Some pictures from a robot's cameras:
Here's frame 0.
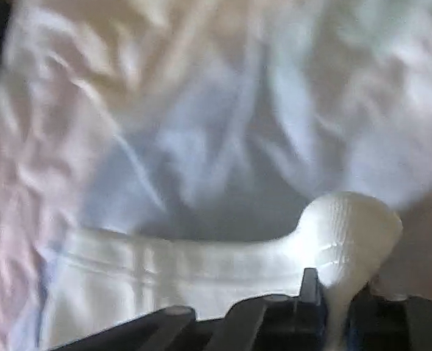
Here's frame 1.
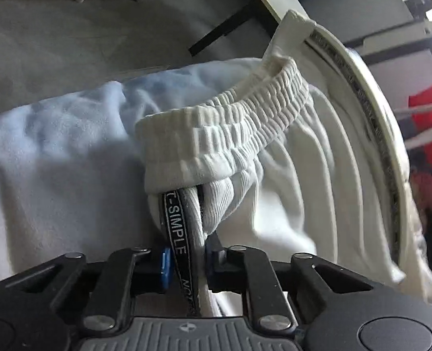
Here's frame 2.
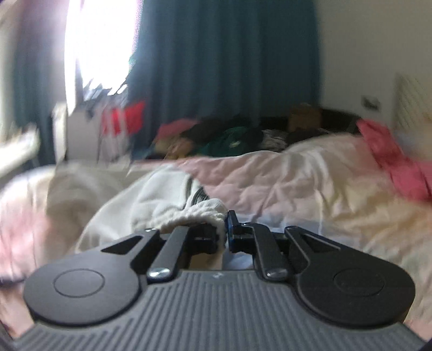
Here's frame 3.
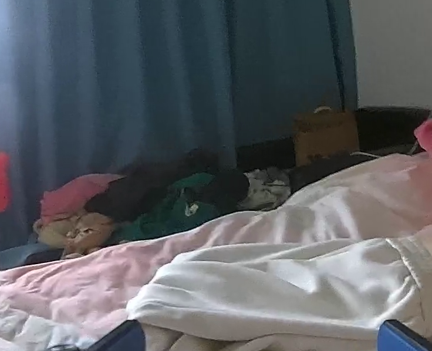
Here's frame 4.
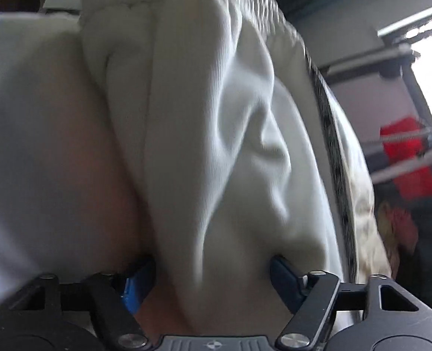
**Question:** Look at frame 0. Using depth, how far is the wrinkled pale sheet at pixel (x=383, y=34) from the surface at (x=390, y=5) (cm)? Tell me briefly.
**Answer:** Somewhere around 2.1 cm.

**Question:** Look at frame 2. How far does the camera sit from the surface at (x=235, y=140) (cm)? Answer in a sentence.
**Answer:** That's 128.7 cm.

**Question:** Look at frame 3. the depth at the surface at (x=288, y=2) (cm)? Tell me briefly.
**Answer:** About 194.4 cm.

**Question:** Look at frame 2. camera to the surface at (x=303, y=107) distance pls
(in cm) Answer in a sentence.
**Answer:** I'd say 146.9 cm.

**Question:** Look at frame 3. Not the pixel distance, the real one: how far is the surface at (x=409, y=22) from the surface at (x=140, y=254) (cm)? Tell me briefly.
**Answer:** Around 149.9 cm, point to point.

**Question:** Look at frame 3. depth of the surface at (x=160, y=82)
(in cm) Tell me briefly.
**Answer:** Somewhere near 185.5 cm.

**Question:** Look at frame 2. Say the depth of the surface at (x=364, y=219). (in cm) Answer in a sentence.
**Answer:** It's roughly 36.0 cm from the lens.

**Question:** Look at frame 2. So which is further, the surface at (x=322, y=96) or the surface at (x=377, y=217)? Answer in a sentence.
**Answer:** The surface at (x=322, y=96) is more distant.

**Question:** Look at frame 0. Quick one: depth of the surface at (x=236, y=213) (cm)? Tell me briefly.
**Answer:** Roughly 23.5 cm.

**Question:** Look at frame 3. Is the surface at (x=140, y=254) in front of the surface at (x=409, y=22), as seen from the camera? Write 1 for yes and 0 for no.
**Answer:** 1

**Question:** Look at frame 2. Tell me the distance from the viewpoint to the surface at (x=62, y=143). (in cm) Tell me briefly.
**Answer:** Depth: 111.2 cm.

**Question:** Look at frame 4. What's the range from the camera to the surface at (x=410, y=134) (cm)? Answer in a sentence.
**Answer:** The depth is 94.7 cm.

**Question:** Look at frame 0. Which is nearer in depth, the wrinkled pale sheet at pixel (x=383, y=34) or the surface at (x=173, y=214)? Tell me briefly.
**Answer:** The wrinkled pale sheet at pixel (x=383, y=34).

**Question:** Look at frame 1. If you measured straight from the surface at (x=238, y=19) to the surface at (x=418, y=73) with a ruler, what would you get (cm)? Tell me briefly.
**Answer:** About 120.6 cm, straight-line.

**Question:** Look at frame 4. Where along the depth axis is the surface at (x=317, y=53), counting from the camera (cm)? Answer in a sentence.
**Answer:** It's roughly 160.3 cm from the lens.

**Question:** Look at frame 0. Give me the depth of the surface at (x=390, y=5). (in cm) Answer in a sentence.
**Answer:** That's 22.4 cm.

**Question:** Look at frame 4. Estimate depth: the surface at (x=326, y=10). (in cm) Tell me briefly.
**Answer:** 151.0 cm.

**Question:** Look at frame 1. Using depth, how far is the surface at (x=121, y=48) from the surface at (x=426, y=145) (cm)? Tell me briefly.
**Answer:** About 145.5 cm.

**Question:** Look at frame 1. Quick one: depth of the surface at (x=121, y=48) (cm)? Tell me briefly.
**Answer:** 98.2 cm, roughly.

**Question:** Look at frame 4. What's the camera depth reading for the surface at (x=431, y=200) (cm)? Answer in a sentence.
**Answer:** The surface at (x=431, y=200) sits about 124.3 cm away.

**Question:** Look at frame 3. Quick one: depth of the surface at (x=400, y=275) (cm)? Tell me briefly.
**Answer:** Close to 43.4 cm.

